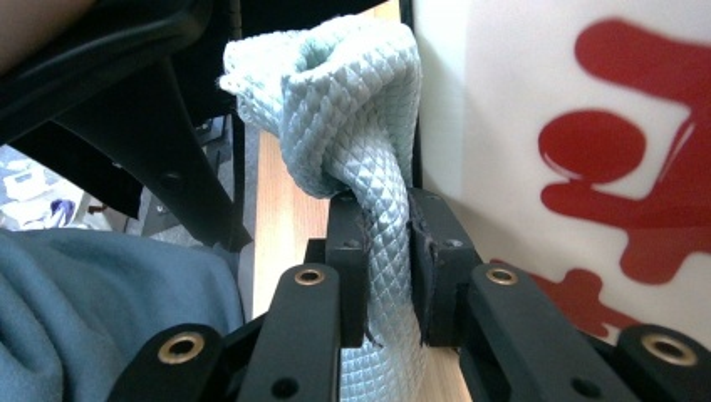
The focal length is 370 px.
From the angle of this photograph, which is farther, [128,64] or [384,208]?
[128,64]

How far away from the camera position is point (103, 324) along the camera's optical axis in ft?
0.64

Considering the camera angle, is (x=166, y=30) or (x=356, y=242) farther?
(x=166, y=30)

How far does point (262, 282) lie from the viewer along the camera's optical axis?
0.20 m

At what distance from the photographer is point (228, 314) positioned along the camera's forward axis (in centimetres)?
20.8

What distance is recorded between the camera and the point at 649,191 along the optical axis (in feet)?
0.22

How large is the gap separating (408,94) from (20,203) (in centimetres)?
178.6

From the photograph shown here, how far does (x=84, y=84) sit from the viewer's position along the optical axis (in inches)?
9.41

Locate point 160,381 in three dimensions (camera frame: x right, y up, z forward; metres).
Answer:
(-0.026, -0.025, 0.049)

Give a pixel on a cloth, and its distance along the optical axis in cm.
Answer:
(352, 133), 8.5 cm

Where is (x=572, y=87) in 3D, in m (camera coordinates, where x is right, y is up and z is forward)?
(0.040, 0.020, 0.066)

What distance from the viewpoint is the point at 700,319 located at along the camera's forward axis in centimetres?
6.7

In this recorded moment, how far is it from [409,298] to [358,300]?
0.02 m

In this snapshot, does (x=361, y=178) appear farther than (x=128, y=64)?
No

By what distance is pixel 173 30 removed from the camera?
22.5 cm

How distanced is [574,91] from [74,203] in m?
1.54

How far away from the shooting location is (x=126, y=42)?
0.22 metres

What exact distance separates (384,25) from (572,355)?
0.232ft
